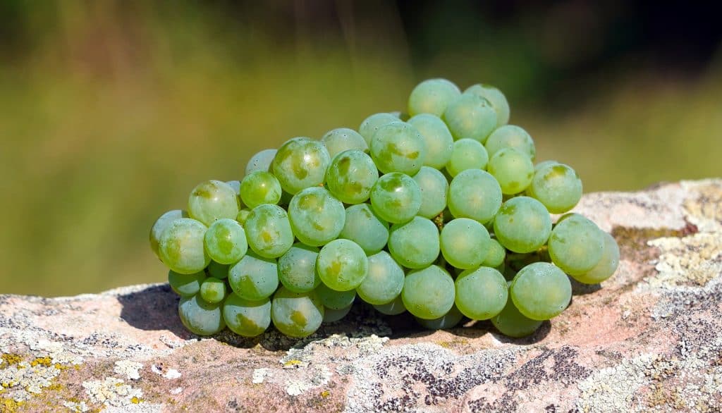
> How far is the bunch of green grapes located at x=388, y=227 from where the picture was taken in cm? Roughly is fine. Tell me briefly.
Roughly 25 centimeters from the viewpoint.
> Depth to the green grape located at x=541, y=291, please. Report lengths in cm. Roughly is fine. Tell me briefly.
25 centimeters.
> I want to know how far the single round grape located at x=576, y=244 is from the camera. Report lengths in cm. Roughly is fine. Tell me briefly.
About 26 centimeters.
